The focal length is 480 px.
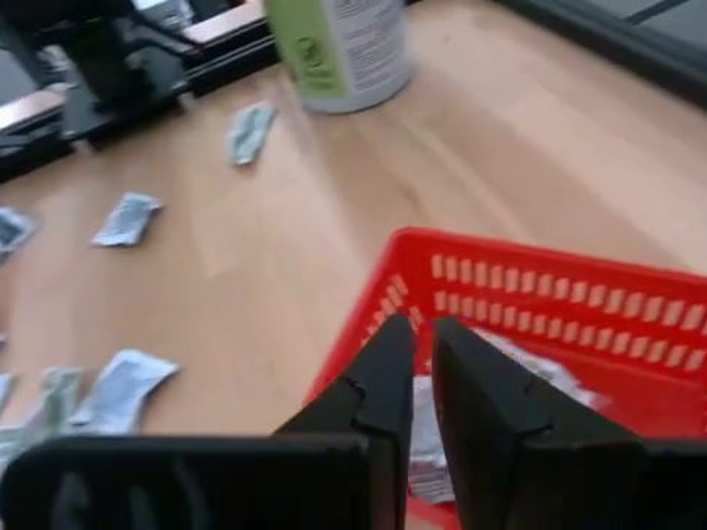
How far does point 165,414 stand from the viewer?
0.269 m

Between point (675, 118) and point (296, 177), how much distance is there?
0.908 ft

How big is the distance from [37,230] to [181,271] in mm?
173

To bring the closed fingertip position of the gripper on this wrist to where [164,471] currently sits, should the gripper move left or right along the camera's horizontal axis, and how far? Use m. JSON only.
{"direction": "left", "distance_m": 0.028}

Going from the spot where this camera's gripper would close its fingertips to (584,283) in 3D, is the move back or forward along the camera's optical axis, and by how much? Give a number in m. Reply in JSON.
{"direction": "forward", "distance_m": 0.097}

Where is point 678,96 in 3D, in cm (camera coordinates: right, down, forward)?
(23.9, -12.4, 34.2)

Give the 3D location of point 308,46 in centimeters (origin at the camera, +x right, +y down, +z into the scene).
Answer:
(-3.4, -16.9, 37.1)

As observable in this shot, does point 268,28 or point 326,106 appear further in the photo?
point 268,28

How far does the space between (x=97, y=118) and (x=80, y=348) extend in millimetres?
260

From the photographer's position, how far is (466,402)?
0.078 metres

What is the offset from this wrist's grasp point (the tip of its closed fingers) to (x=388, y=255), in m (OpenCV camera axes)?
(0.003, -0.023, 0.122)

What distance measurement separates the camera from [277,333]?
28.5cm

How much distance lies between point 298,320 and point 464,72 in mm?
278

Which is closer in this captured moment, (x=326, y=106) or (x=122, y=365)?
(x=122, y=365)

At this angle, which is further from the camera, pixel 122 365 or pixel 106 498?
pixel 122 365

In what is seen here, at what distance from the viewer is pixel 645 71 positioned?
360 mm

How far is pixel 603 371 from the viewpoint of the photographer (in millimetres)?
222

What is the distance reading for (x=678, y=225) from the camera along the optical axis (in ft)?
0.906

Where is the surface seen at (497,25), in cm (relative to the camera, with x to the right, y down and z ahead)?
(14.1, -23.4, 46.2)

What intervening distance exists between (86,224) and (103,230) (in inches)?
1.14

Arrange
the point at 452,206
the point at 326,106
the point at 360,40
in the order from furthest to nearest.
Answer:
the point at 326,106
the point at 360,40
the point at 452,206

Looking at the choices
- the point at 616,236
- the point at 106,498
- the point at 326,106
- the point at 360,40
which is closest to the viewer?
the point at 106,498

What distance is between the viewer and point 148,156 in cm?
45.0

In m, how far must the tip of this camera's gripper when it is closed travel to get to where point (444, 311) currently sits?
0.149

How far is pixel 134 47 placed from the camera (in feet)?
1.531

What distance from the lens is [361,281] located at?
29.4 centimetres

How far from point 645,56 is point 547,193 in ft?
0.497
